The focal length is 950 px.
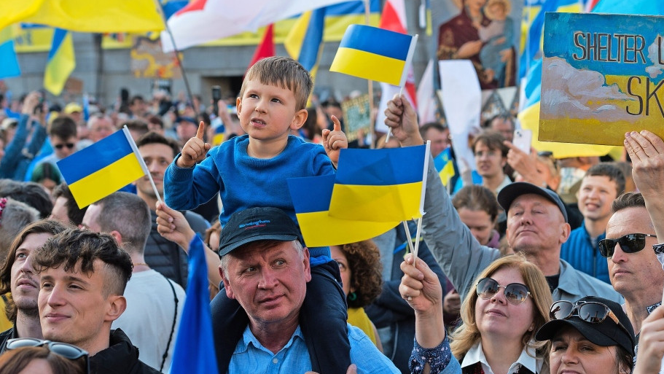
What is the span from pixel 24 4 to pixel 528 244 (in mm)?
4762

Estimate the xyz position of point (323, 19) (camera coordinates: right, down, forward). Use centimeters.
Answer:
(-10, -192, 1092)

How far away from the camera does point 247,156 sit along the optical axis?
12.5ft

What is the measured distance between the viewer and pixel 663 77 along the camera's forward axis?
131 inches

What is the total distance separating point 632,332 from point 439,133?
229 inches

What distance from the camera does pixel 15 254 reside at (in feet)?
13.2

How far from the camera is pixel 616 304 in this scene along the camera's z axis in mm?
3504

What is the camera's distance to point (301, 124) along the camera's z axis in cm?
391

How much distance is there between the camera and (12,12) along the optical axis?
299 inches

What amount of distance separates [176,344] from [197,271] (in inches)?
7.3

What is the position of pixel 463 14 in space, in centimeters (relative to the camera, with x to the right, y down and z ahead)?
(162, -213, 1172)

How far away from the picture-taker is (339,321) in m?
3.30

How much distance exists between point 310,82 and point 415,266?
1068mm

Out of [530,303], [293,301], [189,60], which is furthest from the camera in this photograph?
[189,60]

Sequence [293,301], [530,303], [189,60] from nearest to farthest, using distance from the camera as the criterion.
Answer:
[293,301] → [530,303] → [189,60]

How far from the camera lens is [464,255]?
15.5ft

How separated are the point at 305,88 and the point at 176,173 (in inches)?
24.9

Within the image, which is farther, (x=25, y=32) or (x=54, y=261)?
(x=25, y=32)

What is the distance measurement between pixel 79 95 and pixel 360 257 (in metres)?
23.7

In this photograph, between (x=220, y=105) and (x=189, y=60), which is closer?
(x=220, y=105)

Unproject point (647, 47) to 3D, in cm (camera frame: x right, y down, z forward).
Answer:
(111, -49, 335)

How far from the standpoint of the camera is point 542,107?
3429 mm

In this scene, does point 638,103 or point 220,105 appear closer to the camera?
point 638,103
